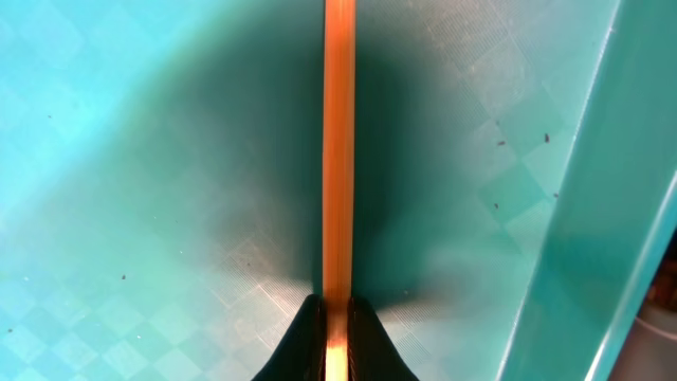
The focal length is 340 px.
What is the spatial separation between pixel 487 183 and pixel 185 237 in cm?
8.3

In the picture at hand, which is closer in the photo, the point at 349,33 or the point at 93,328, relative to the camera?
the point at 349,33

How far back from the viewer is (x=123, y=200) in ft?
0.31

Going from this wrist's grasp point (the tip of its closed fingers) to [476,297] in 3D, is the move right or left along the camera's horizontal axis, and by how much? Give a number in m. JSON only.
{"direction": "right", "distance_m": 0.039}

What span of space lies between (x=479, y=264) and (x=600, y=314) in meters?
0.03

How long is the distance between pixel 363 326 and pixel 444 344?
0.04 m

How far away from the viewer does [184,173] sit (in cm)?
9.2

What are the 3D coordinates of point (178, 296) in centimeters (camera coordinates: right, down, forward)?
(-4.8, 3.3, 10.4)

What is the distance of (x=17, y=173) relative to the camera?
96 mm

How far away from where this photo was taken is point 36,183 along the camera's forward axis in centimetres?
9.7

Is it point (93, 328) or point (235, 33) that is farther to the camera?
point (93, 328)

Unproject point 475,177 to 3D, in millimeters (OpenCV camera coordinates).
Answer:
(35, -3, 85)

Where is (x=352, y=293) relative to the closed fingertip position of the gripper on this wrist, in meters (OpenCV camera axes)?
(0.005, -0.005, 0.003)

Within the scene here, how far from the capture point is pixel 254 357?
4.22 inches

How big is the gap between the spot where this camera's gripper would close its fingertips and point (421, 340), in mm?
28

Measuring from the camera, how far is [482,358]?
10.0 cm

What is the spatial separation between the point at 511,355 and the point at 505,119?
68mm

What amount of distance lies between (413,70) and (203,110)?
0.171ft

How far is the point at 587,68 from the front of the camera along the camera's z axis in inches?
2.98

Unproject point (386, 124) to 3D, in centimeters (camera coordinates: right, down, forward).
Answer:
(1.2, -1.6, 8.3)

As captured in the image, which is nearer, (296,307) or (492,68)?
(492,68)

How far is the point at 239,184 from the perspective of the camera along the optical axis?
91mm

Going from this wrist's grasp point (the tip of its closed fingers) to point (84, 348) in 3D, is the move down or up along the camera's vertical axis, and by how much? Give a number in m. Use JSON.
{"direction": "down", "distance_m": 0.018}

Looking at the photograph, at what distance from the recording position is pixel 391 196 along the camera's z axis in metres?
0.09

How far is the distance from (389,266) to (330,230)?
2.0cm
